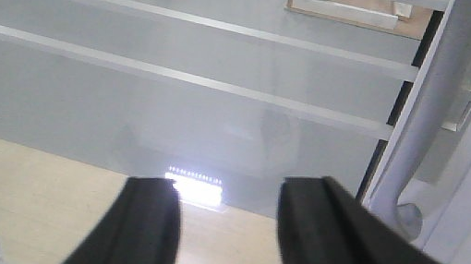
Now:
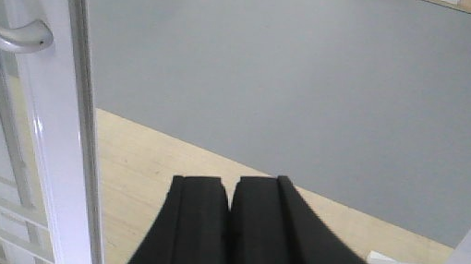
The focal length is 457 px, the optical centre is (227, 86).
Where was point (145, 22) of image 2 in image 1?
[100, 66]
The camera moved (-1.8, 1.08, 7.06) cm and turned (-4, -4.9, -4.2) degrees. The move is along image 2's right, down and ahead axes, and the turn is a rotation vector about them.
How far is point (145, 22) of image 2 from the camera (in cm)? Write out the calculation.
Same point in image 1: (100, 66)
Lens distortion: small
Without the rotation = (100, 66) rotated by (4, 4.9, 4.2) degrees = (143, 27)
Shift in y = 27 - 22 = 5 px, too small to triangulate
Estimated depth: about 193.6 cm
